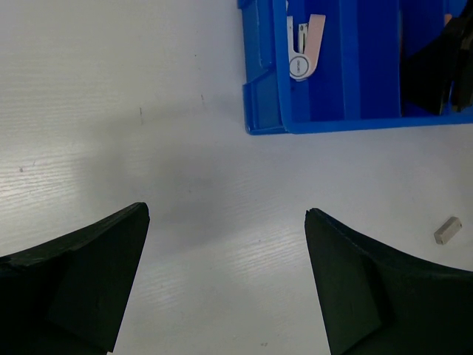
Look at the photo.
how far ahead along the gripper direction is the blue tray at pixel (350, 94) About 23.8 cm along the axis.
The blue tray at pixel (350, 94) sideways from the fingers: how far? 15.0 cm right or so.
